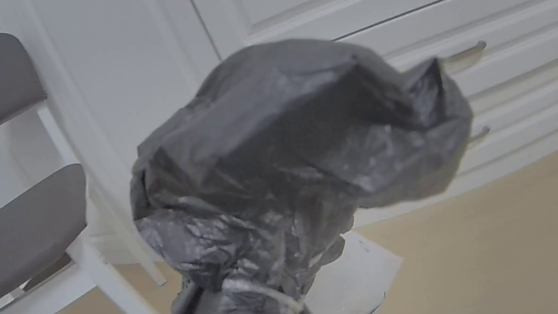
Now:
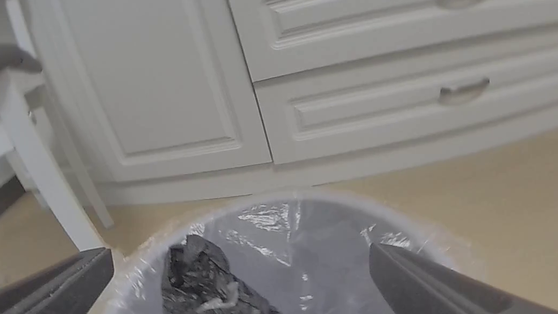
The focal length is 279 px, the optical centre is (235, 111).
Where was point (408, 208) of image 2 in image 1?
[419, 253]
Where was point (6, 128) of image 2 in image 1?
[88, 274]
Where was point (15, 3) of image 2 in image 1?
[46, 111]
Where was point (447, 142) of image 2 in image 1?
[455, 184]
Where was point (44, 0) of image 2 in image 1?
[72, 104]
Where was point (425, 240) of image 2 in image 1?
out of view
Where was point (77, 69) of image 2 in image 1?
[113, 159]
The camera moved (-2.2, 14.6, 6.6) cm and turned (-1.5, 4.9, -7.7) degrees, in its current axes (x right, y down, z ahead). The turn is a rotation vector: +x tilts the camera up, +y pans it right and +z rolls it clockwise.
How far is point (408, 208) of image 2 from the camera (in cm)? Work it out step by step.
Same point in image 1: (419, 253)
Lens distortion: too large to triangulate
Depth ≈ 44.5 cm
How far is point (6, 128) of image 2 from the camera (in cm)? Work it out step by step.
Same point in image 1: (88, 274)
Lens distortion: too large to triangulate
Depth ≈ 20.5 cm
